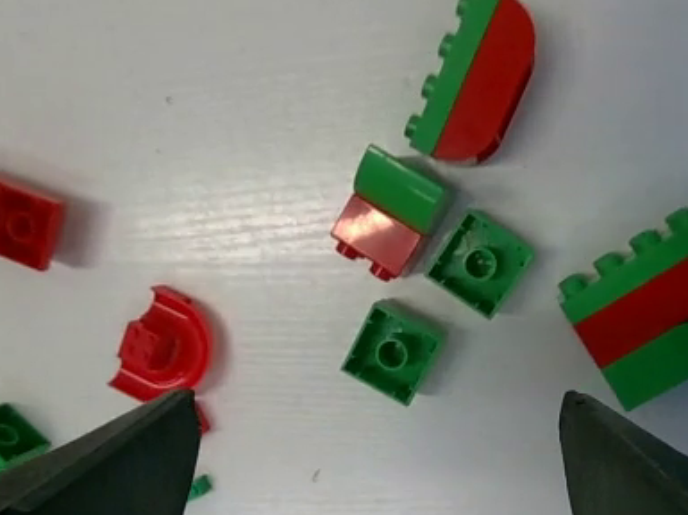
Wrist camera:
To be in line with the small green plastic brick located at (481, 263), the fingertips should slide 4 cm to the right.
The small green lego located at (397, 190) is located 12 cm from the end effector's fingertips.
Looking through the camera, the small green plastic brick located at (481, 263) is about 28 cm away.
